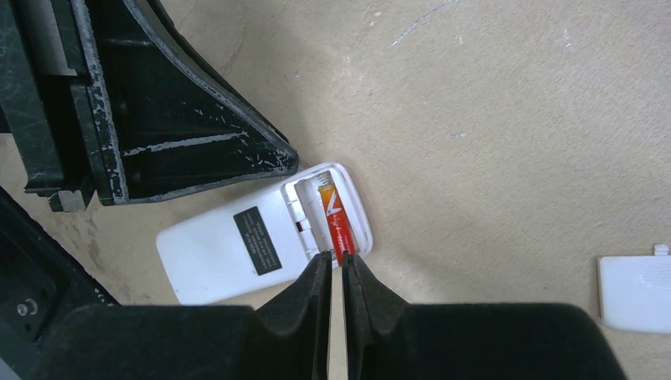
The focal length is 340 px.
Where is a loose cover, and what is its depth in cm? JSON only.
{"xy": [633, 293], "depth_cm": 15.2}
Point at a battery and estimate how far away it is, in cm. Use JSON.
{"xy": [339, 226], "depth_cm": 17.2}
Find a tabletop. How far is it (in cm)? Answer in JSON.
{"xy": [514, 119], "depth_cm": 16.0}
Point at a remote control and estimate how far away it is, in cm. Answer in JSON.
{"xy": [229, 245], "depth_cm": 19.7}
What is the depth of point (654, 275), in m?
0.149
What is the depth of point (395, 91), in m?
0.175
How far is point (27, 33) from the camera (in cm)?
10.3
